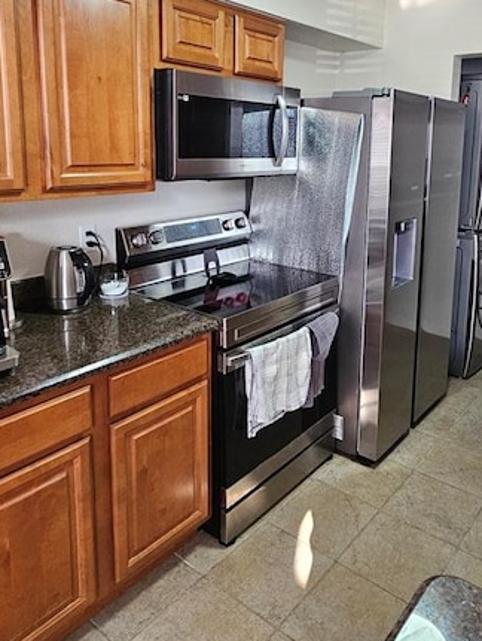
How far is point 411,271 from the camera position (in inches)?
103

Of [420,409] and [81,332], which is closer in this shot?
[81,332]

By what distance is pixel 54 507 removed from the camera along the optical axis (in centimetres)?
174

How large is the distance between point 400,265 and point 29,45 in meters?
1.83

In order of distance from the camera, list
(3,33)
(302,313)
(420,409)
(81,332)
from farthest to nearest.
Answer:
(420,409) > (302,313) > (81,332) > (3,33)

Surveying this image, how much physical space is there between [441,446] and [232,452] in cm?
127

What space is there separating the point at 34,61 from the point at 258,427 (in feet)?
5.03

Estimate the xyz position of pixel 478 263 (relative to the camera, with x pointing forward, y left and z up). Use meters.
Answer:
(3.23, -1.51, 0.36)

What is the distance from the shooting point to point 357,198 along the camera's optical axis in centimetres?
233

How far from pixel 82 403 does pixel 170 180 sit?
2.99ft

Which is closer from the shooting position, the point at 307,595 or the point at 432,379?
the point at 307,595

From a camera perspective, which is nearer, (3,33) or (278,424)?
(3,33)

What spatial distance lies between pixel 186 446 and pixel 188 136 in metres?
1.16

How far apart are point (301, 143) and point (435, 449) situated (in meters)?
1.72

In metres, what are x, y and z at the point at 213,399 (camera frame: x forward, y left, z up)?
(2.11, 0.09, -0.27)

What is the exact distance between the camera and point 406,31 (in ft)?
9.89

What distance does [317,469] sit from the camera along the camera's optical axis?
108 inches

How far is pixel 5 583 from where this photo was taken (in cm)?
168

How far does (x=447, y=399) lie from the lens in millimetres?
3325

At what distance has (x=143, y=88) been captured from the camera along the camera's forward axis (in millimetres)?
1962

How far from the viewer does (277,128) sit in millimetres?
2333

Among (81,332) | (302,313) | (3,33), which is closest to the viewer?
(3,33)

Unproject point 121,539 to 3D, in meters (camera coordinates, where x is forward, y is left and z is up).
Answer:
(1.95, 0.37, -0.68)
